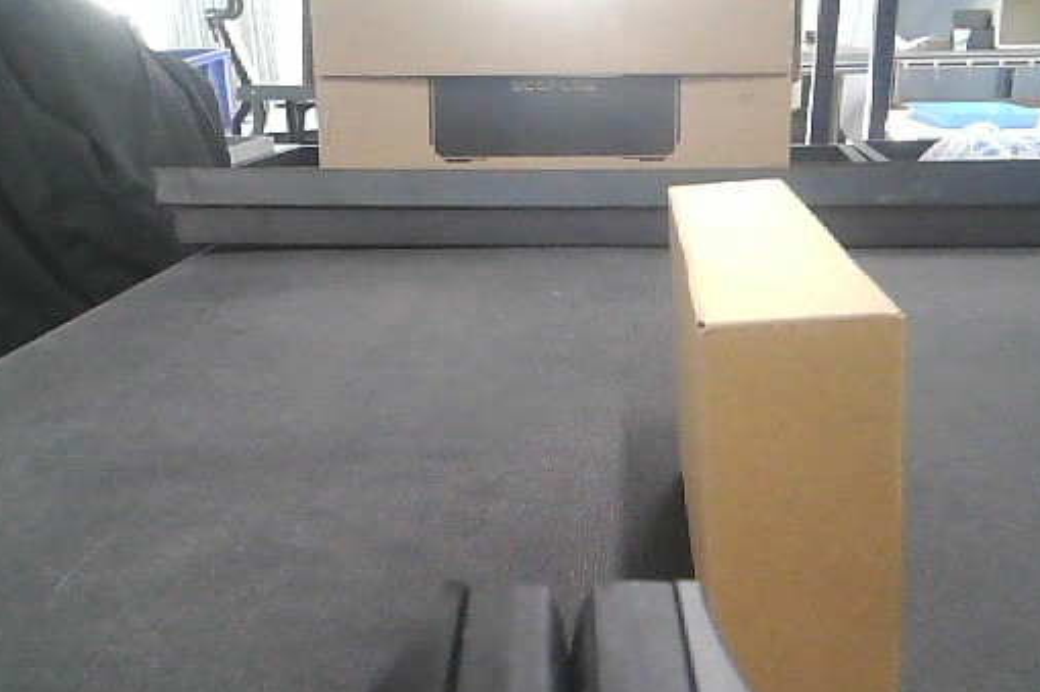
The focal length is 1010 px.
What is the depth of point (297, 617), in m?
0.410
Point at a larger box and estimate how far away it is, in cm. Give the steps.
Pixel: (556, 50)
Edges: (317, 48), (797, 48)
Size in pixels = 797 - 317 = 480 px
Physical size ~ 46.6 cm
Depth = focal length * physical size / size in pixels = 1010 * 46.6 / 480 = 98.1 cm
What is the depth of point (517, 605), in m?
0.104
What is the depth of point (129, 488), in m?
0.527
